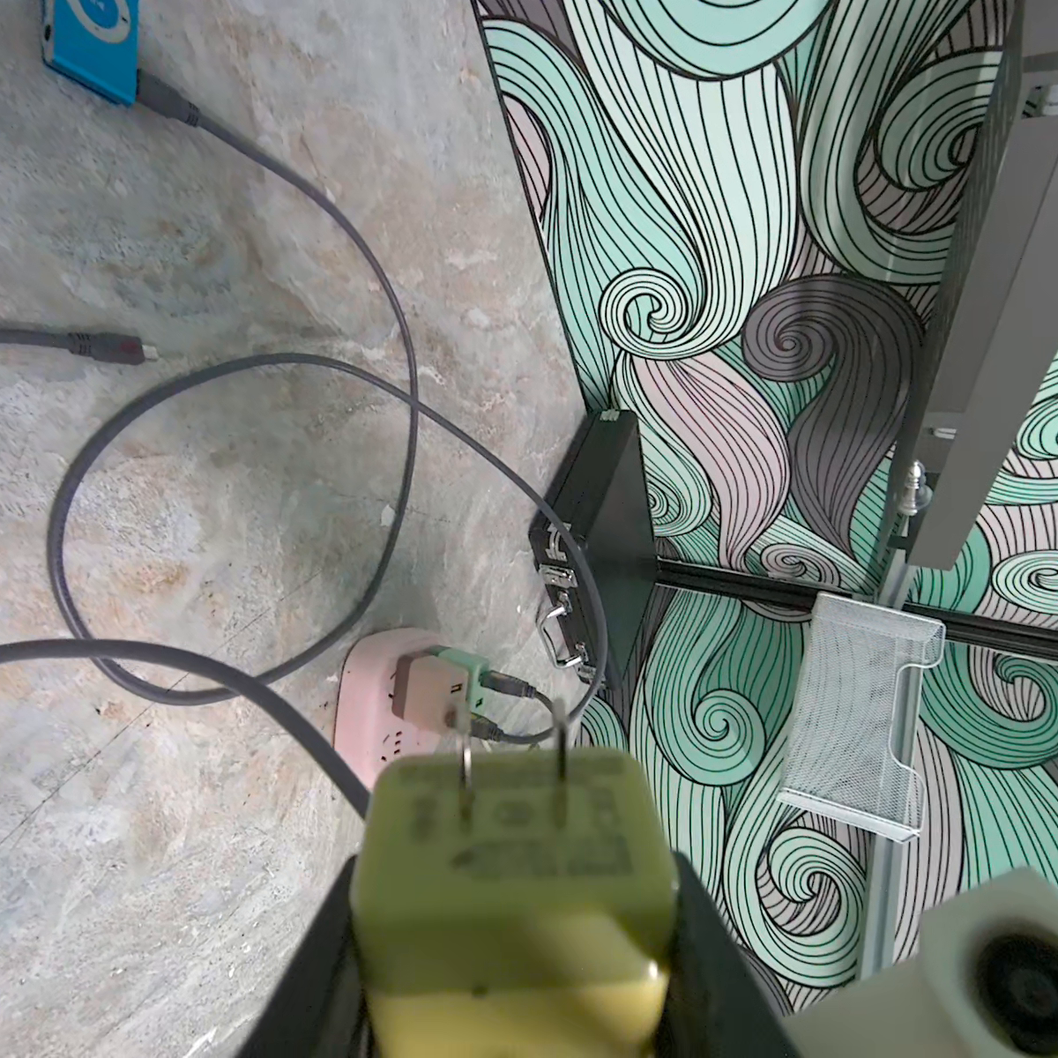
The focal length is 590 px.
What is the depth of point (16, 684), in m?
0.24
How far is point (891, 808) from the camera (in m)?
0.70
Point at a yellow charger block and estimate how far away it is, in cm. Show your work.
Pixel: (513, 905)
Edges: (351, 902), (676, 902)
Size in pixels = 676 - 351 = 325 px
Physical size ≈ 4.1 cm
Depth = focal length · physical size / size in pixels = 590 · 4.1 / 325 = 7.4 cm
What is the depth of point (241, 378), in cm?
31.1
